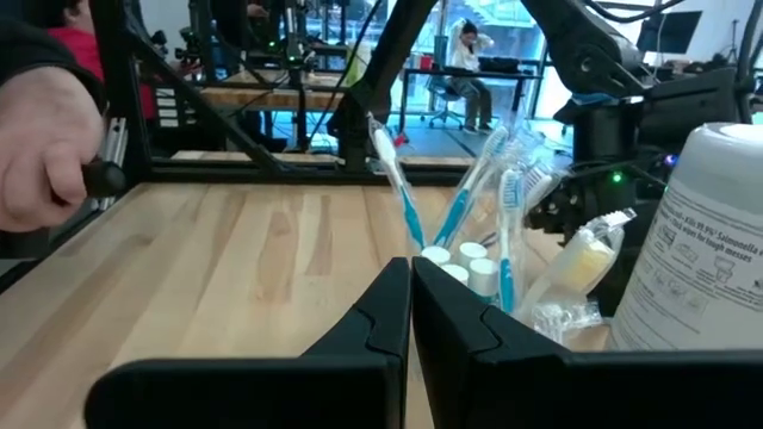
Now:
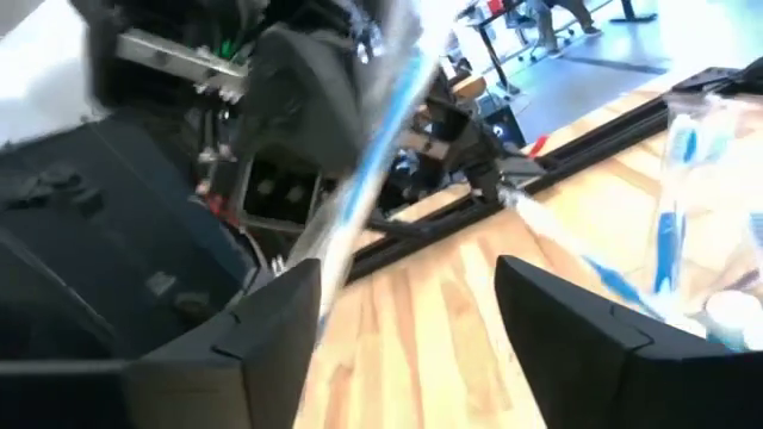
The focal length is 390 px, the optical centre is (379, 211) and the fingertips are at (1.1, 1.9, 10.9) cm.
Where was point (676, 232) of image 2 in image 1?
[464, 207]
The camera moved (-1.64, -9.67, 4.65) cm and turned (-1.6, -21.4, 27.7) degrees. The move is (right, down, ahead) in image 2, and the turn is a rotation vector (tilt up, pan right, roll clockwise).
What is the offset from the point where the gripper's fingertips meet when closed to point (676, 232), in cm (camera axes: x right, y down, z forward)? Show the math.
Same point in image 1: (464, 207)
Lens distortion: small
Corrected for the turn = (464, 207) rotated by (1.6, 21.4, -27.7) degrees = (615, 110)
Parallax in y = 110 - 232 = -122 px
Pixels from centre = 110 - 211 = -101 px
Depth = (focal length * move down - pixels from centre * move ahead) / parallax = (390 * (-9.67) - (-101) * 4.65) / (-122) = (-3771.3 - (-469.65)) / (-122) = -3301.65 / (-122) = 27.1 cm
Right of the camera: about 21.0 cm
Down from the camera: about 1.5 cm
From the fingertips = (right, down, depth) - fingertips = (21.0, 1.5, 27.1) - (1.1, 1.9, 10.9) = (19.9, -0.4, 16.2) cm
Would closing now pinch that exact spot? no
